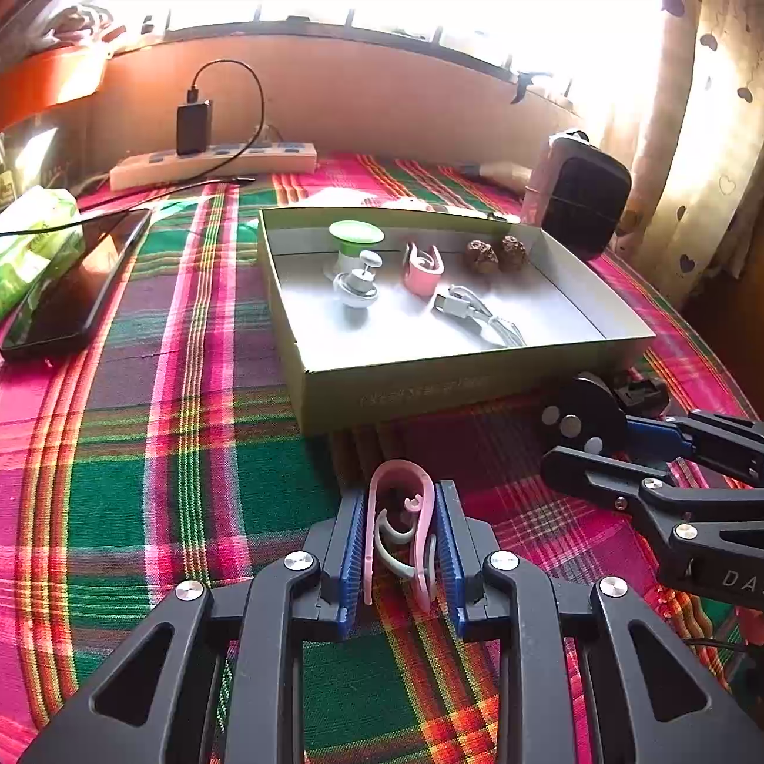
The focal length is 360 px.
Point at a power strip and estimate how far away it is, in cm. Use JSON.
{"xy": [276, 157], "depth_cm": 32.4}
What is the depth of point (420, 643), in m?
0.099
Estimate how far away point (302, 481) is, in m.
0.128
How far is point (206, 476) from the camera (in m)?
0.118
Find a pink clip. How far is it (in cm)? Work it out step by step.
Location: (423, 269)
Edge pixels: (403, 267), (443, 273)
Span in pixels = √((443 - 403)² + (273 - 267)²) = 40 px
True span ≈ 2.5 cm
Depth = focal length · true span / span in pixels = 360 · 2.5 / 40 = 22.5 cm
